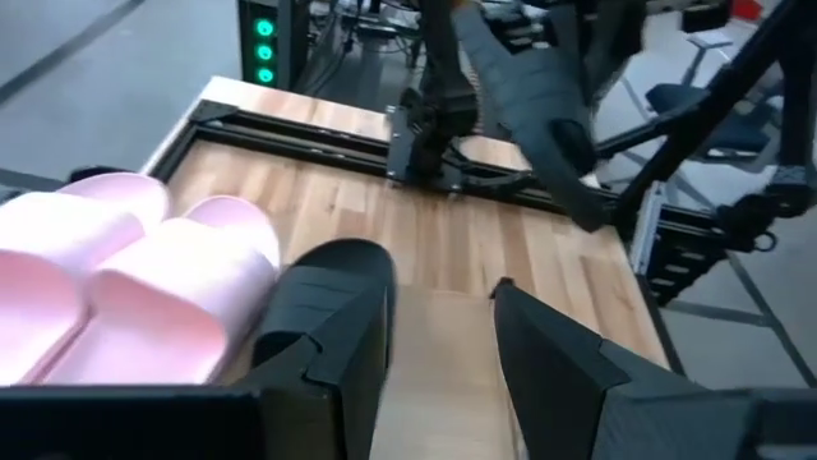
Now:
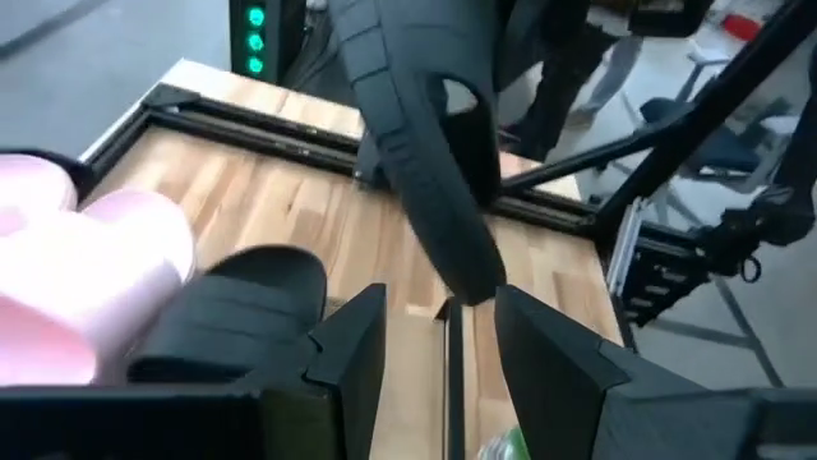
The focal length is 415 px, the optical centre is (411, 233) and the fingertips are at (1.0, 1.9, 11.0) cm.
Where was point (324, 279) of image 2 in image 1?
[391, 265]
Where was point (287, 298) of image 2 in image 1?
[368, 282]
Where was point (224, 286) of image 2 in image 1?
[311, 275]
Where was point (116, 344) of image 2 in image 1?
[239, 323]
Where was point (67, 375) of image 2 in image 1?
[202, 350]
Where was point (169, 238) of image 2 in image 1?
[257, 236]
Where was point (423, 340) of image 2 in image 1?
[479, 317]
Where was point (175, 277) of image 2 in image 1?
[270, 269]
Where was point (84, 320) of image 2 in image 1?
[214, 304]
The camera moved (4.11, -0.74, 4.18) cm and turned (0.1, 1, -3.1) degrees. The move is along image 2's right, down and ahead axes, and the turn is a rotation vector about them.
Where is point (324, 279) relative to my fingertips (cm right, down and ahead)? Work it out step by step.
In image 1: (391, 265)
Lens distortion: small
With the camera's turn undone = (391, 265) rotated by (-0.1, -1, 3.1) degrees = (382, 264)
Disparity in x = 382 - 324 = 58 px
Pixels from centre = 382 - 411 = -29 px
Depth = (focal length * move right - pixels from centre * move ahead) / disparity = (415 * 4.11 - (-29) * 4.18) / 58 = (1705.65 - (-121.22)) / 58 = 1826.87 / 58 = 31.5 cm
Right of the camera = (x - centre x) * depth / focal length = (324 - 411) * 31.5 / 415 = -6.6 cm
Down from the camera = (y - centre y) * depth / focal length = (279 - 233) * 31.5 / 415 = 3.5 cm
From the fingertips = (right, down, depth) - fingertips = (-6.6, 3.5, 31.5) - (1.0, 1.9, 11.0) = (-7.6, 1.6, 20.5) cm
Between the fingers? no
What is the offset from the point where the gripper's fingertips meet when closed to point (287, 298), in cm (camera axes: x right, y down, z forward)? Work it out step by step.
In image 1: (368, 282)
Lens distortion: small
With the camera's turn undone = (368, 282) rotated by (-0.1, -1, 3.1) degrees = (358, 280)
Disparity in x = 358 - 287 = 71 px
Pixels from centre = 358 - 411 = -53 px
Depth = (focal length * move right - pixels from centre * move ahead) / disparity = (415 * 4.11 - (-53) * 4.18) / 71 = (1705.65 - (-221.54)) / 71 = 1927.19 / 71 = 27.1 cm
Right of the camera = (x - centre x) * depth / focal length = (287 - 411) * 27.1 / 415 = -8.1 cm
Down from the camera = (y - centre y) * depth / focal length = (298 - 233) * 27.1 / 415 = 4.2 cm
From the fingertips = (right, down, depth) - fingertips = (-8.1, 4.2, 27.1) - (1.0, 1.9, 11.0) = (-9.1, 2.3, 16.1) cm
Between the fingers? no
